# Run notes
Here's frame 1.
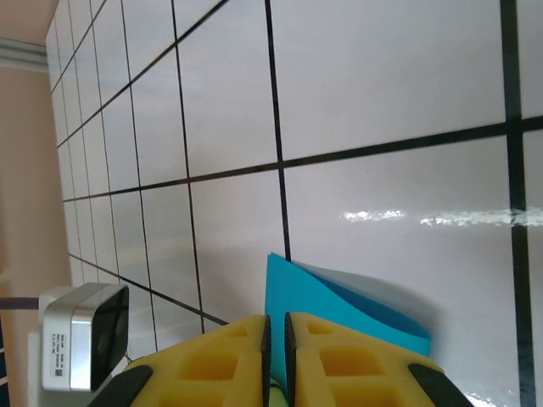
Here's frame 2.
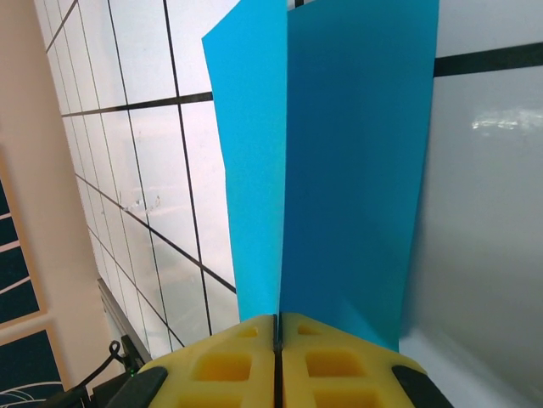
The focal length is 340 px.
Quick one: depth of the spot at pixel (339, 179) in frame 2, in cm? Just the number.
9.6
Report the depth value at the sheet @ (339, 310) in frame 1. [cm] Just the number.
14.9
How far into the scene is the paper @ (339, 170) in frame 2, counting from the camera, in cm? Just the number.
9.6
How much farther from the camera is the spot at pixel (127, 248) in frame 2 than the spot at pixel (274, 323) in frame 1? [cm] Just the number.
19.9
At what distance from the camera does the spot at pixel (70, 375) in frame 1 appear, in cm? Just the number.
15.4
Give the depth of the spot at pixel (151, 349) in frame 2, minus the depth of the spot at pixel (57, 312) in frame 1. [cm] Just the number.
25.9
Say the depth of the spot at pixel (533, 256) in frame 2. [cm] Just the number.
6.7
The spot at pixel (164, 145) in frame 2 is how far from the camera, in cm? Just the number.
21.4
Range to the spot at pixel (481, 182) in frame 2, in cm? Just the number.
7.1
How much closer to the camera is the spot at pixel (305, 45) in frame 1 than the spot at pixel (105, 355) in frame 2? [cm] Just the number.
59.7
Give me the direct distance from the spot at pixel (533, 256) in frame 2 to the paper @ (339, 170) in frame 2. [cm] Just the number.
4.9
